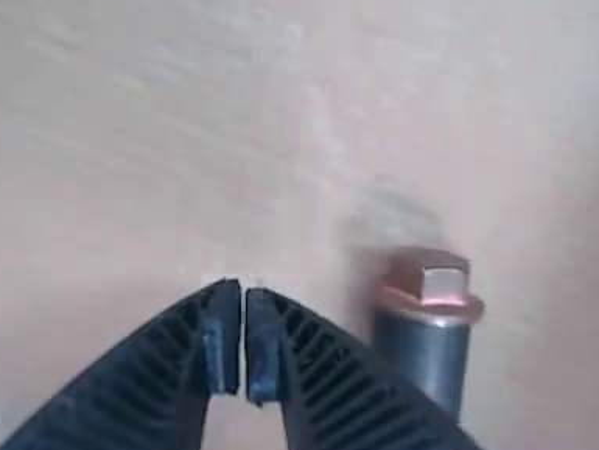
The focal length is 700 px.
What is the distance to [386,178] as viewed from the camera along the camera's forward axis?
0.153 m

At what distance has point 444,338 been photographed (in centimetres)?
14.1

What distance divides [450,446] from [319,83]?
0.278 ft

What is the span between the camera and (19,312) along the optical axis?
161mm

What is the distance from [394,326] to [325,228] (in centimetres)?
2.6

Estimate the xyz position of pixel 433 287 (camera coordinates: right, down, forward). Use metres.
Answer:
(0.027, 0.012, 0.143)

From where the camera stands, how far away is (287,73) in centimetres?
15.1

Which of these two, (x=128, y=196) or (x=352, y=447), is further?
(x=128, y=196)

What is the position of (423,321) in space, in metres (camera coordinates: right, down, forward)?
(0.025, 0.019, 0.141)

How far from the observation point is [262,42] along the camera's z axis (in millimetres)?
150

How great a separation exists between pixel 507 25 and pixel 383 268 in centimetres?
5.9

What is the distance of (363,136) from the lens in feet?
0.500

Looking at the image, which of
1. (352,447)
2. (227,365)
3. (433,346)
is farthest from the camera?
(433,346)

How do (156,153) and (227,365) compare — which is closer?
(227,365)

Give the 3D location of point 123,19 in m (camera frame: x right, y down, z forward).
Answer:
(-0.038, -0.044, 0.150)

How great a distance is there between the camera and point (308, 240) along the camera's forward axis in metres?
0.157

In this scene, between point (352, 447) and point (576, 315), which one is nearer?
point (352, 447)

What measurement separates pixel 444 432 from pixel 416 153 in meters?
0.073

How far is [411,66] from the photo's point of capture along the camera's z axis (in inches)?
5.88

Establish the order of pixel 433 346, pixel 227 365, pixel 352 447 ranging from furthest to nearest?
pixel 433 346 → pixel 227 365 → pixel 352 447

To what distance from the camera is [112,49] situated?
0.151 metres

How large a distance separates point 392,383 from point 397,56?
0.248 feet

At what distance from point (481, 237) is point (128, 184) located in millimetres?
78
